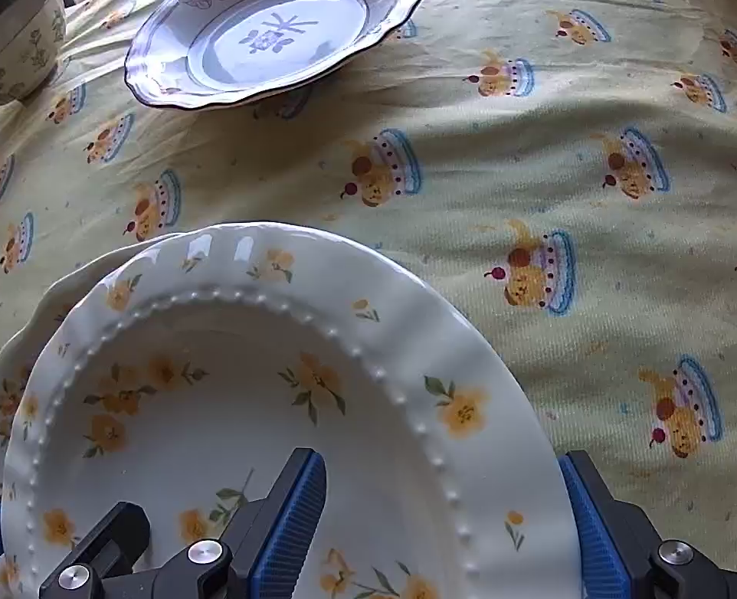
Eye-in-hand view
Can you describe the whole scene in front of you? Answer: A white plate with yellow-orange flowers and a raised beaded ring is close to my gripper, with another dish partly hidden beneath it. Farther back are a scalloped dish with a dark rim and, in the top left corner, part of a patterned bowl or cup. Everything rests on a pale yellow cloth printed with small cartoon animals.
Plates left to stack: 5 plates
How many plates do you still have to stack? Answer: I have 5 plates left to stack.
what is distance between the spot at pixel [57, 523] and the beaded plate seen at [258, 415] Answer: Between the spot at pixel [57, 523] and the beaded plate seen at [258, 415], the distance is 3.8 inches.
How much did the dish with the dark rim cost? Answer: I can't tell its price from the photo.
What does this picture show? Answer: It shows my gripper's dark and blue fingers at a white floral plate, with other dishes nearby on a pale yellow patterned cloth.
